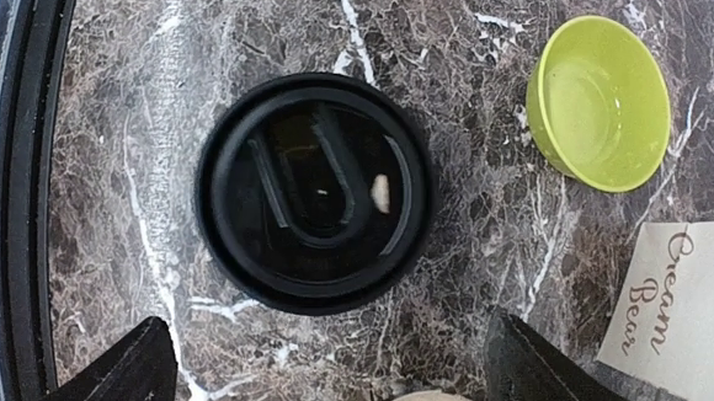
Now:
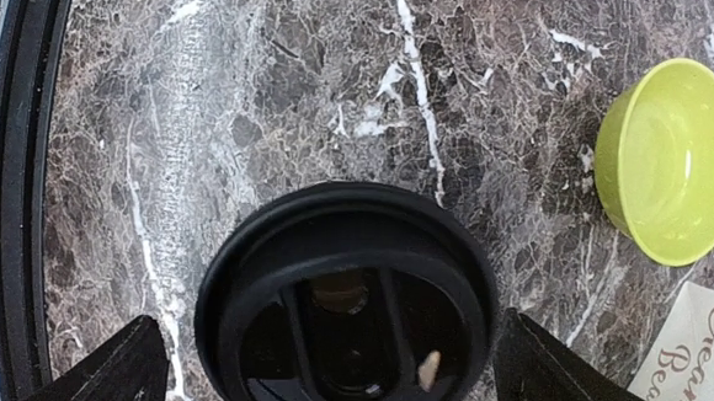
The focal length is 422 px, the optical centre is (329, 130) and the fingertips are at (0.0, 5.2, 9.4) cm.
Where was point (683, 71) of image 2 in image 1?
[593, 27]
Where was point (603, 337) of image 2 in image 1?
[570, 280]
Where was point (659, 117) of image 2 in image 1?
[582, 72]
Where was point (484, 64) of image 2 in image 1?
[419, 45]
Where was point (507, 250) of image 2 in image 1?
[461, 200]
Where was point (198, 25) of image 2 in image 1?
[181, 34]
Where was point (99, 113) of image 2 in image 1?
[98, 114]
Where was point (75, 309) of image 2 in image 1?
[78, 294]
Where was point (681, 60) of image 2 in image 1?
[588, 17]
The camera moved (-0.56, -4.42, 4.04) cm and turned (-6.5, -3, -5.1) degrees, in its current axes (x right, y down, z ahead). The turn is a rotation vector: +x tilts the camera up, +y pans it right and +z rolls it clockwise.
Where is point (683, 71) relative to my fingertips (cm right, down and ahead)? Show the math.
Same point in image 1: (593, 27)
Lens distortion: noticeable, but triangulation still works here
Without the rotation = (593, 27) rotated by (6.5, 3, 5.1) degrees = (645, -3)
Shift in y = -3 - 71 = -74 px
Pixels from centre = -3 - 130 = -133 px
Depth = (focal length * move down - pixels from centre * move ahead) / shift = (422 * (-4.42) - (-133) * 4.04) / (-74) = (-1865.24 - (-537.32)) / (-74) = -1327.92 / (-74) = 17.9 cm
Right of the camera: about 20.1 cm
Down from the camera: about -3.3 cm
From the fingertips = (right, down, depth) - fingertips = (20.1, -3.3, 17.9) - (0.0, 5.2, 9.4) = (20.1, -8.5, 8.5) cm
If I closed now, would that point be between the fingertips? no
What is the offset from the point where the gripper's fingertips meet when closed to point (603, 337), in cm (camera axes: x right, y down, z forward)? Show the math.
Same point in image 1: (570, 280)
Lens distortion: too large to triangulate
Depth: about 21.5 cm
Right of the camera: about 18.1 cm
Down from the camera: about 13.7 cm
From the fingertips = (right, down, depth) - fingertips = (18.1, 13.7, 21.5) - (0.0, 5.2, 9.4) = (18.1, 8.5, 12.1) cm
If I closed now, would that point be between the fingertips? no
